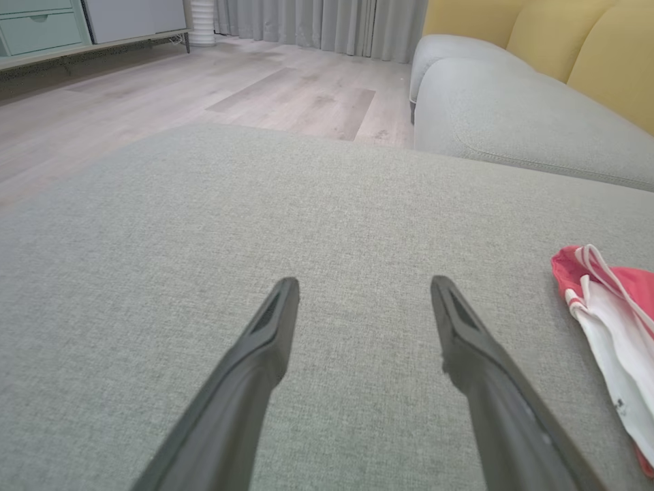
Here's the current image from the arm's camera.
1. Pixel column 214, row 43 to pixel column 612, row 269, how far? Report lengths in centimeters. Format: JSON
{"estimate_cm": 351.1}
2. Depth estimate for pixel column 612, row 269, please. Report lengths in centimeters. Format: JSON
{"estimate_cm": 20.1}
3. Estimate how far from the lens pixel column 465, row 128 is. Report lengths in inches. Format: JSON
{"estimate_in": 25.4}
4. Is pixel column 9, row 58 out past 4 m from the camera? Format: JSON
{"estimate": false}
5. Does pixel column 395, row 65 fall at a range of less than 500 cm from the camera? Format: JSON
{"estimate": true}
